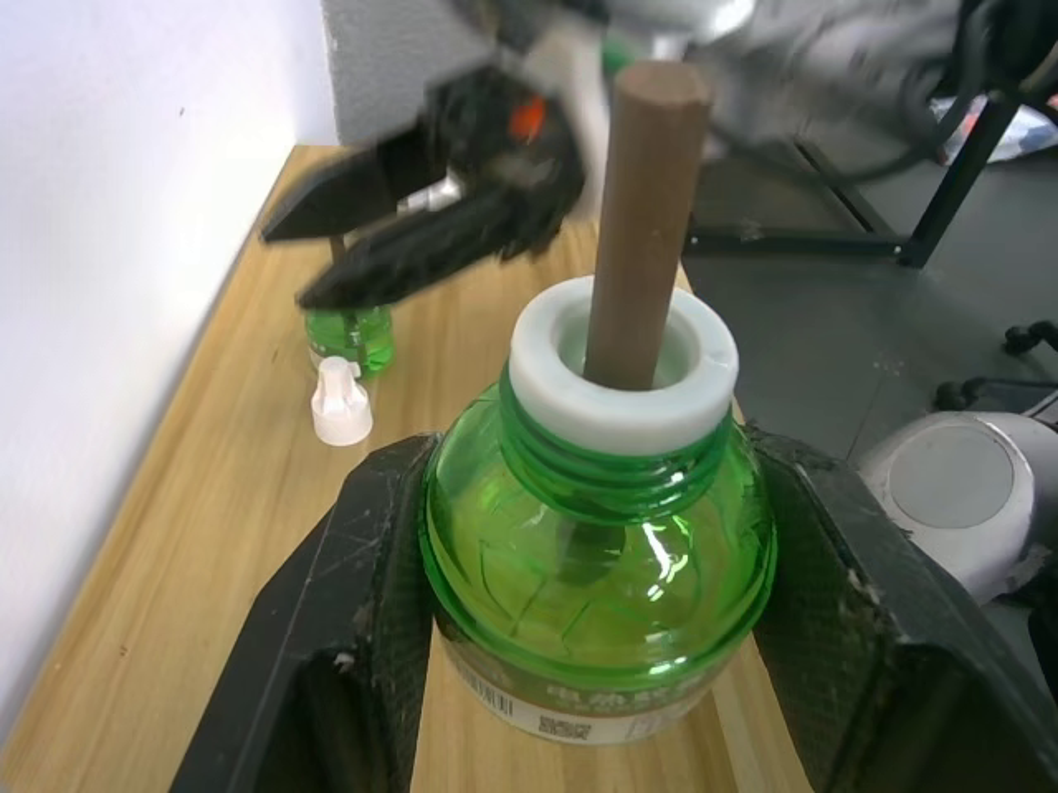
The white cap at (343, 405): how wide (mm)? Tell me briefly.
About 24 mm across.
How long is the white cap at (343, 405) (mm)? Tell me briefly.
Roughly 40 mm at its longest.
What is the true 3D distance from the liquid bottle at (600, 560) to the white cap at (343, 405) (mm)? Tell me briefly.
Around 238 mm.
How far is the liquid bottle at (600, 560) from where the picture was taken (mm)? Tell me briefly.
Roughly 69 mm from the viewpoint.
